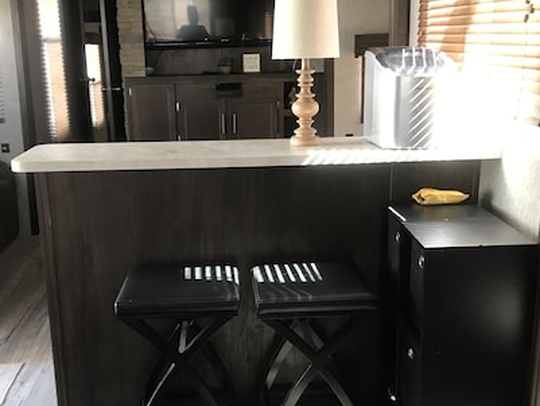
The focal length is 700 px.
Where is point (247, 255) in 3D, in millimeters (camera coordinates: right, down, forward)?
(-80, 183, 2433)

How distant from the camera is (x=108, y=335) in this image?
96.9 inches

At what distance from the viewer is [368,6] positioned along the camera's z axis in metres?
5.70

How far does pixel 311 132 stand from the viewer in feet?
7.97

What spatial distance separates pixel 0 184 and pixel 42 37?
1.14 m

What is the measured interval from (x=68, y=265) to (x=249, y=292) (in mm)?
641

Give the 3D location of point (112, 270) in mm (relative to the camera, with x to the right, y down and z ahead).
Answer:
(-547, 234, 2414)

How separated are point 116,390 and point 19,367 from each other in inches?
33.4

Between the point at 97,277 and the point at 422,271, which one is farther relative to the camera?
the point at 97,277

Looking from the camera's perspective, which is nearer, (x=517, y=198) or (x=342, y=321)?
(x=517, y=198)

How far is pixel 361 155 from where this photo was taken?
7.47 ft

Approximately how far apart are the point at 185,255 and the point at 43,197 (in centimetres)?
51

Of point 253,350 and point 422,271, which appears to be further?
point 253,350

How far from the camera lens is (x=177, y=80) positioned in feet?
18.1

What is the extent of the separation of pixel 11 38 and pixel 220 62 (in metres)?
1.60

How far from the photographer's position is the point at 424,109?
2.27m

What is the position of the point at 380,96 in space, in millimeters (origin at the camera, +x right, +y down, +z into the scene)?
(369, -354, 2391)

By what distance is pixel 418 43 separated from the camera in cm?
299

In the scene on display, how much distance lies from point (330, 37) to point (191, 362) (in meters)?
1.21

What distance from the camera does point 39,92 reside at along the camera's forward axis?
17.7ft

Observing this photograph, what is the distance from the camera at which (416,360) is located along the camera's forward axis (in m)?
1.97
